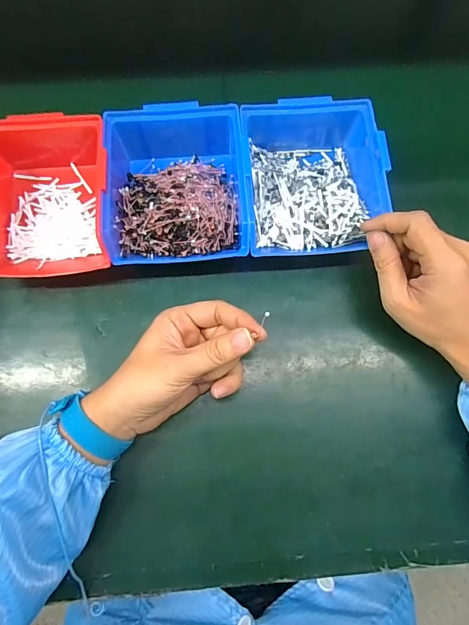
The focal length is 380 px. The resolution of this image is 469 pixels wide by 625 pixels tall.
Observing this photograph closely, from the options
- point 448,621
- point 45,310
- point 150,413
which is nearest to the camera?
point 150,413

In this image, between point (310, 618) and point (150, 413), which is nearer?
point (150, 413)

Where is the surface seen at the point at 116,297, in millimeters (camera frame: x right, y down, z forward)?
(-114, -14, 362)

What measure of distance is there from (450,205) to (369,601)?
0.442m

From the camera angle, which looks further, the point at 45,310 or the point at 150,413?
the point at 45,310

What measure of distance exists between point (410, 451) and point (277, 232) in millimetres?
230

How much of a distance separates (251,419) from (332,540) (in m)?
0.121

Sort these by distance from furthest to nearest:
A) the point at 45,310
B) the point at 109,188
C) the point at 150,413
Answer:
1. the point at 45,310
2. the point at 109,188
3. the point at 150,413

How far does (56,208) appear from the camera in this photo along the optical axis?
0.368 meters

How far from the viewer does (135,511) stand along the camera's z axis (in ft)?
1.054

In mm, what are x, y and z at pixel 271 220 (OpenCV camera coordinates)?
(34, -86, 348)

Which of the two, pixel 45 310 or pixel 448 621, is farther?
pixel 448 621

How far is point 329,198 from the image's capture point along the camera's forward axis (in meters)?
0.335

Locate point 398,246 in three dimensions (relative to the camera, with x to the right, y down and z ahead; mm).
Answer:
(139, -56, 318)

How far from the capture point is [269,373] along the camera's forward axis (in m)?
0.349

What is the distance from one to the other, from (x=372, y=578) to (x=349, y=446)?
22.3 centimetres

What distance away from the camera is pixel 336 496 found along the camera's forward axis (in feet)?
1.068

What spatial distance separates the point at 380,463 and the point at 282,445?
0.284 feet

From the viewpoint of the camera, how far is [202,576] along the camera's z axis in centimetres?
31.1

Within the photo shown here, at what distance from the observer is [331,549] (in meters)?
0.319

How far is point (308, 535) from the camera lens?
0.322 meters

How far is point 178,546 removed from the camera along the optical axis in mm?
315

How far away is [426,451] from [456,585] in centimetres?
90.8
